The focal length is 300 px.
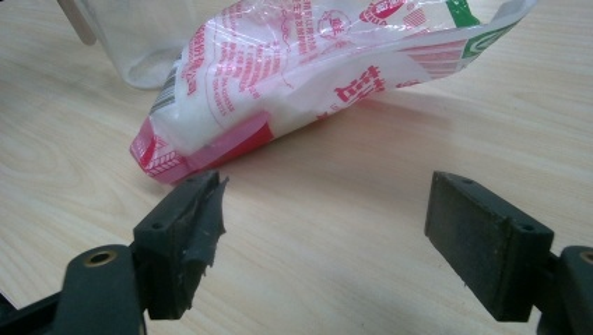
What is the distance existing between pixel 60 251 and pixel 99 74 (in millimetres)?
187

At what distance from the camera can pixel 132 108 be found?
242 mm

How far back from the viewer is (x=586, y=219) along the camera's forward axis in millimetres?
146

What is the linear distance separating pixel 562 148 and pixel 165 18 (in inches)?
11.04

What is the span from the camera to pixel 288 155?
191 millimetres

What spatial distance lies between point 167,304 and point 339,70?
124 mm

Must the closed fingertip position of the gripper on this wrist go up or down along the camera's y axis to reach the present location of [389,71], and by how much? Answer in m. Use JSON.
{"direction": "up", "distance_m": 0.057}

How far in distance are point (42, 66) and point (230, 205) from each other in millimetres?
288

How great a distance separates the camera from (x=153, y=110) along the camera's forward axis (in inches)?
6.87

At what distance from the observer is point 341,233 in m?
0.152

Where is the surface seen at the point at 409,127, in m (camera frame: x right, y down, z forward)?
(0.074, -0.027, 0.196)

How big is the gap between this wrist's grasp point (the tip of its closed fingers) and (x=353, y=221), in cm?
5.2

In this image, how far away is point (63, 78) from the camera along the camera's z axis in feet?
0.936

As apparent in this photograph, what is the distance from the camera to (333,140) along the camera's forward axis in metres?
0.195

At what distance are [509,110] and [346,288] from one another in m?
0.161

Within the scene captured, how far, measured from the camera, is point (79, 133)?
229 mm

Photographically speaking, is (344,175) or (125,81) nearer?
(344,175)

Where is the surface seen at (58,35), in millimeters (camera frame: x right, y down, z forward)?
(-277, -156, 351)

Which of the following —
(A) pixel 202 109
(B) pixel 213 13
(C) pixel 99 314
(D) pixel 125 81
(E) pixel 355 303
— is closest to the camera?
(C) pixel 99 314

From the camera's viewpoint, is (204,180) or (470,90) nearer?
(204,180)

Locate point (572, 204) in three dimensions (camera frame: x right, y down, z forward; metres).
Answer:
(0.140, 0.018, 0.152)

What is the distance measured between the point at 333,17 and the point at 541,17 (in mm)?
214

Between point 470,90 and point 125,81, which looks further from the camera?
point 125,81

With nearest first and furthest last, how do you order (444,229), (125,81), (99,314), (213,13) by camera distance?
(99,314) < (444,229) < (125,81) < (213,13)

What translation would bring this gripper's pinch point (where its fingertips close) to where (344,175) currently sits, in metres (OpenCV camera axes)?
(0.020, -0.005, 0.065)

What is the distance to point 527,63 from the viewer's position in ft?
0.737

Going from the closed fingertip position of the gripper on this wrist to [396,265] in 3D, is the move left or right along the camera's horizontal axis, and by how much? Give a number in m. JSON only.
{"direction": "right", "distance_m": 0.037}
